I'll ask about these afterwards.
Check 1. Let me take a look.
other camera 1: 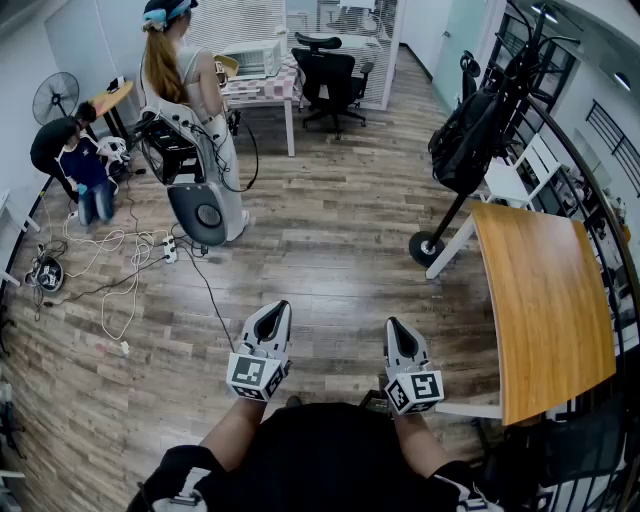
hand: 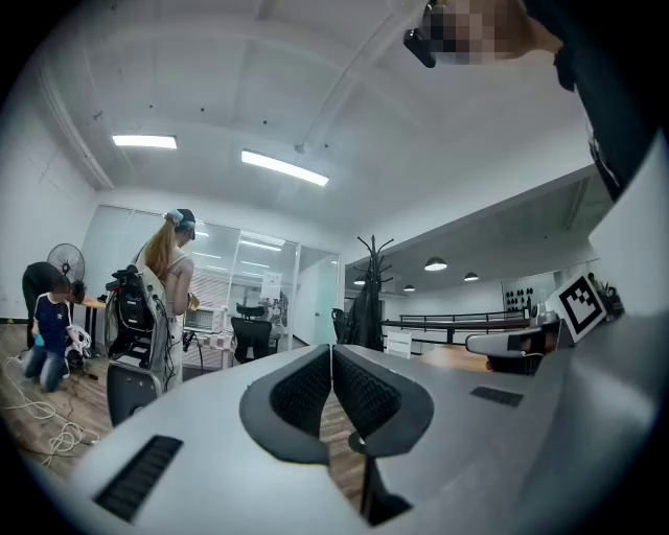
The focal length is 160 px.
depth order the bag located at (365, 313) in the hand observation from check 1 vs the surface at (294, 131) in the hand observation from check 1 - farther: surface at (294, 131) in the hand observation from check 1
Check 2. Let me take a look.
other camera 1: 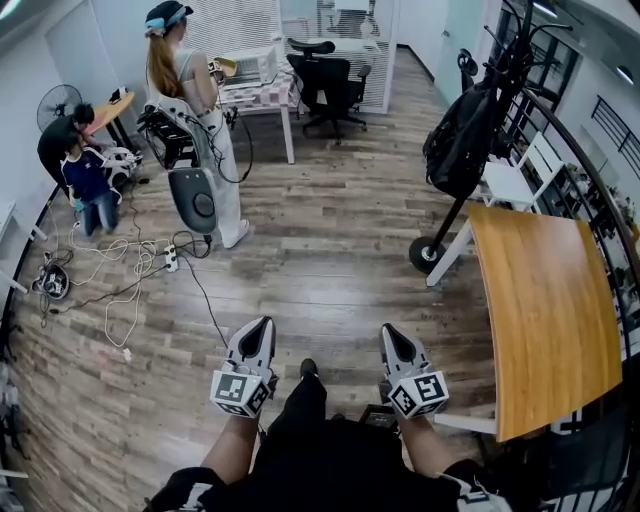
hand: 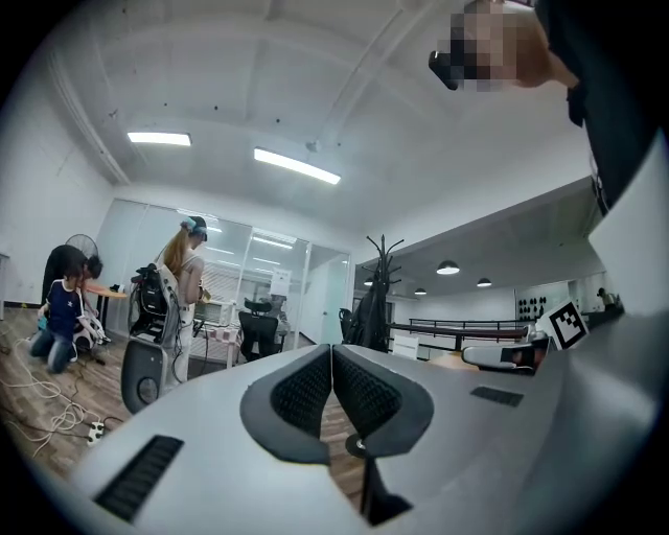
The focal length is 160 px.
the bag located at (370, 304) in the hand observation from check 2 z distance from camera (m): 1.03
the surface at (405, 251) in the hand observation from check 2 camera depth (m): 2.47
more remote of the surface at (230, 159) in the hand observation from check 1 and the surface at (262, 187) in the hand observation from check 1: surface at (262, 187) in the hand observation from check 1
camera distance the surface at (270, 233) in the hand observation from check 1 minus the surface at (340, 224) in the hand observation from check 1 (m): -0.89
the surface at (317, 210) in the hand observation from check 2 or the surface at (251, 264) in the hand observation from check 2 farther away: surface at (317, 210) in the hand observation from check 2
